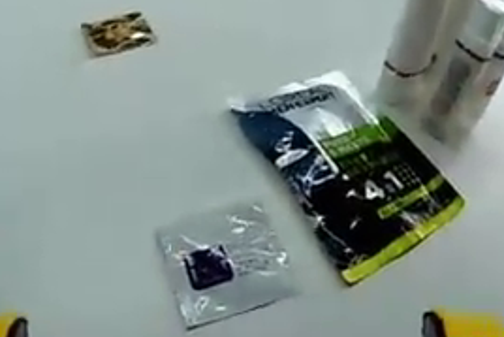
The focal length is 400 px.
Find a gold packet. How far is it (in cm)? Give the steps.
Pixel: (119, 34)
Endpoints: (84, 42), (150, 25)
Span in the image = √((150 − 84)² + (42 − 25)²) = 68 px
Real span ≈ 6.6 cm
Distance = focal length × real span ÷ span in the image = 400 × 6.6 ÷ 68 = 38.8 cm
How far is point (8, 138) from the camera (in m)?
0.262
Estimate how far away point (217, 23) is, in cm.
38.8
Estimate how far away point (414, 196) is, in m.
0.243
